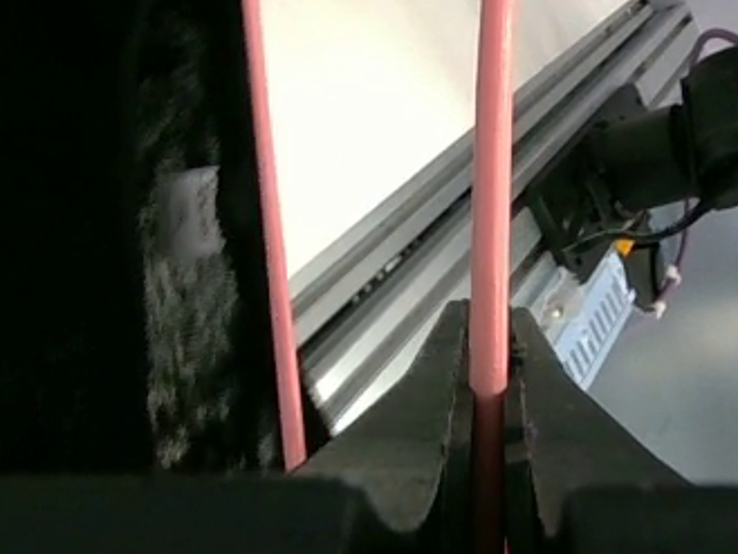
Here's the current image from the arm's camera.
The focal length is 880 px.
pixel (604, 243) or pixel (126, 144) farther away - Pixel (604, 243).
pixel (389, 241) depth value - 41.8 centimetres.
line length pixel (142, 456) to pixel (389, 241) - 16.3 centimetres.
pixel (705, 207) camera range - 51.4 centimetres.
